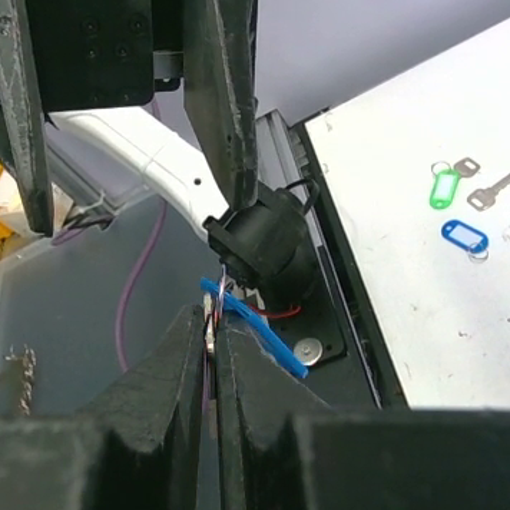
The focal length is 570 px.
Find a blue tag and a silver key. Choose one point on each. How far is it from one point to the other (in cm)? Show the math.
Blue tag: at (460, 234), depth ≈ 55.0 cm
Silver key: at (483, 198), depth ≈ 56.0 cm
Difference across the image ≈ 4.5 cm
Depth difference = 56.0 - 55.0 = 1.0 cm
Total distance = √(difference across the image² + depth difference²) = √(4.5² + 1.0²) = 4.6 cm
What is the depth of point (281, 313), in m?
0.593
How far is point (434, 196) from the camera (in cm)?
58.9
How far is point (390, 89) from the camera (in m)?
0.708
